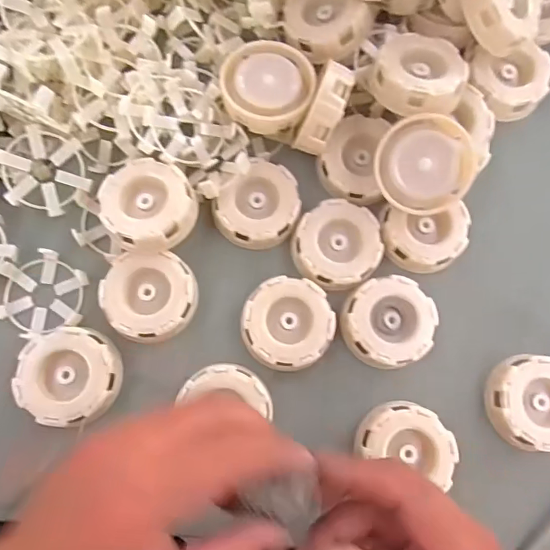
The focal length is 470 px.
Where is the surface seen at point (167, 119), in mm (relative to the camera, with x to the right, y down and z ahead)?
(-73, -105, 318)

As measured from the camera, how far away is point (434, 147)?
12.02 inches

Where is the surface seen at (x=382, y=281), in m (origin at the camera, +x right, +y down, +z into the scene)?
(0.074, 0.004, 0.323)

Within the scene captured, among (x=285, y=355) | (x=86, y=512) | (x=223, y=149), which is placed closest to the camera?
(x=86, y=512)

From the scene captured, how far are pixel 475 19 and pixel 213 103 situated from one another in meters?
0.181

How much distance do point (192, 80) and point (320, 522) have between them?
279mm

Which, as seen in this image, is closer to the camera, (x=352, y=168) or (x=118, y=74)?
(x=118, y=74)

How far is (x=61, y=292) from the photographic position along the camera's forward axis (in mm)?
323

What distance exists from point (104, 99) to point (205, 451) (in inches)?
9.17

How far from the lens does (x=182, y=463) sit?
195 mm

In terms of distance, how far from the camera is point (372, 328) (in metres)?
0.321

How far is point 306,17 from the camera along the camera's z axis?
1.099 ft

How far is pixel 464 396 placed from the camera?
33.3cm

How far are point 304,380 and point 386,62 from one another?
217 millimetres

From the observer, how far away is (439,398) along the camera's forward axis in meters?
0.331

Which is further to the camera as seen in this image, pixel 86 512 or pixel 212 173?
pixel 212 173

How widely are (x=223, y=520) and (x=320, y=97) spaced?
25.3cm

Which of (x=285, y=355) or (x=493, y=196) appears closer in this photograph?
(x=285, y=355)

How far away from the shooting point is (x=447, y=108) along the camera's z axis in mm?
308

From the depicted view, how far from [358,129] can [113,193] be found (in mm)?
177

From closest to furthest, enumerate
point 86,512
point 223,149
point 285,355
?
point 86,512, point 285,355, point 223,149

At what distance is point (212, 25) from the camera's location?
33.5 centimetres

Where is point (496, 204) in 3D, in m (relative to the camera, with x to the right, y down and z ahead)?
(0.172, -0.054, 0.366)
